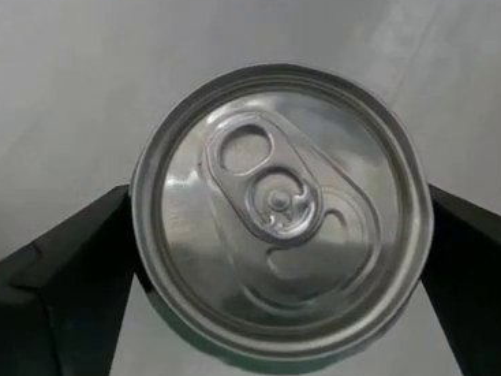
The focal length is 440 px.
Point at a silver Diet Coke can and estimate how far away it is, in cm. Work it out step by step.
Location: (283, 218)
Endpoints: (141, 252), (426, 184)
Apparent size = √((426 − 141)² + (252 − 184)²) = 293 px
Actual size ≈ 5.5 cm
Depth = focal length × actual size ÷ apparent size = 440 × 5.5 ÷ 293 = 8.3 cm
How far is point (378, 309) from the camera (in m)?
0.079
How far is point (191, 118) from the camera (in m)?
0.090
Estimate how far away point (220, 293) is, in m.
0.082
